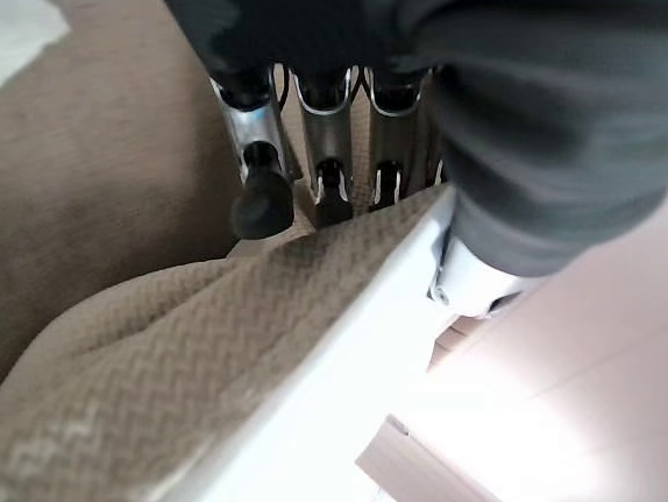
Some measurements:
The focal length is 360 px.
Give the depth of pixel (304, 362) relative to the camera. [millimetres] It's roughly 76 millimetres from the lens.
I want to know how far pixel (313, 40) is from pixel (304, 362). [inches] 2.4 inches or so.
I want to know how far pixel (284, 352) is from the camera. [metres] It's 0.079 metres away.
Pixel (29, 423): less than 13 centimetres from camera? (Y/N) Y
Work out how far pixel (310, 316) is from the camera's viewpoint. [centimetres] Around 8.6 centimetres.
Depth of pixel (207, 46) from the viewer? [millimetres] Somewhere near 77 millimetres.
